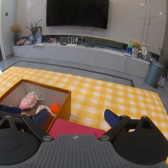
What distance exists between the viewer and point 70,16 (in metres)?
1.451

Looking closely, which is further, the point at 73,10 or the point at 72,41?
the point at 72,41

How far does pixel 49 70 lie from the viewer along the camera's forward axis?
4.913ft

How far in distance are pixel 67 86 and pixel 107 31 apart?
5.055ft

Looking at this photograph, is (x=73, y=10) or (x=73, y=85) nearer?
(x=73, y=85)

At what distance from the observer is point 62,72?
146.3cm

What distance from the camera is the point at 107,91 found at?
48.7 centimetres

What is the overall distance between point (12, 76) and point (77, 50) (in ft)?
4.259

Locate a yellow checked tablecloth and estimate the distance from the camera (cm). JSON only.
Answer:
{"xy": [104, 93], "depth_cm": 47.1}

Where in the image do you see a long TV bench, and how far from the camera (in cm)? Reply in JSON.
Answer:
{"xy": [78, 54], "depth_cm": 168.7}

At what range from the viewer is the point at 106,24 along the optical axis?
4.610ft

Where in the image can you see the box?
(47,84)

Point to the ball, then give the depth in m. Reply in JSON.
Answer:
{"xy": [54, 107], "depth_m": 0.306}

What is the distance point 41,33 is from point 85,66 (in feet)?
4.253

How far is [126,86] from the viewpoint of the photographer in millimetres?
543

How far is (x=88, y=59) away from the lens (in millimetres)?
1695

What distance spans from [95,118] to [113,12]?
178.3 cm

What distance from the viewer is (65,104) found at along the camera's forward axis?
0.252 meters

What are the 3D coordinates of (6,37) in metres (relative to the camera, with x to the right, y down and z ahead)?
(-2.028, -1.293, 1.732)

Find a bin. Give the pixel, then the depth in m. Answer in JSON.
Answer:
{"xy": [154, 73], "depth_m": 1.281}

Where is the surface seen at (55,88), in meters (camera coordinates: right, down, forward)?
(-0.090, 0.015, 0.299)

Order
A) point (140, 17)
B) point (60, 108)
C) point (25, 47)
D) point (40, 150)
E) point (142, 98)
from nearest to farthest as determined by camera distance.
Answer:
point (40, 150)
point (60, 108)
point (142, 98)
point (140, 17)
point (25, 47)
